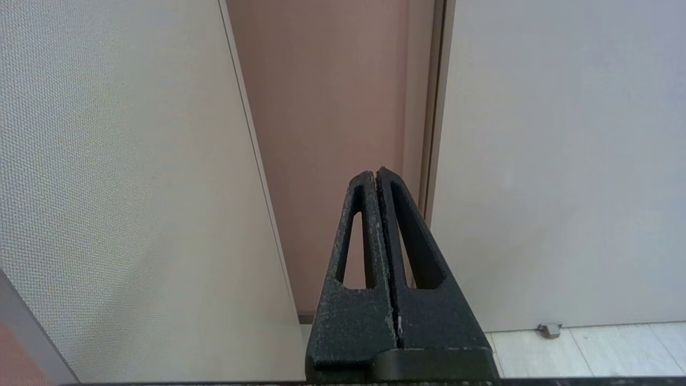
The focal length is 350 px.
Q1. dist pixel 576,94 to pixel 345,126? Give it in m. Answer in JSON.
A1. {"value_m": 0.360}

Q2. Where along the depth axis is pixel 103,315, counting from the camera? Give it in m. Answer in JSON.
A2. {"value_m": 0.213}

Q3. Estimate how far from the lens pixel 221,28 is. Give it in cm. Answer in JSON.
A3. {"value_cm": 42.7}

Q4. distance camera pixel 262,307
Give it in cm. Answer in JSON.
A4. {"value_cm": 53.3}

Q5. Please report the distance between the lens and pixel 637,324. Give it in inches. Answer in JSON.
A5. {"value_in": 32.5}

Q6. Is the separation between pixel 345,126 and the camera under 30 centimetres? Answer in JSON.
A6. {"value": false}

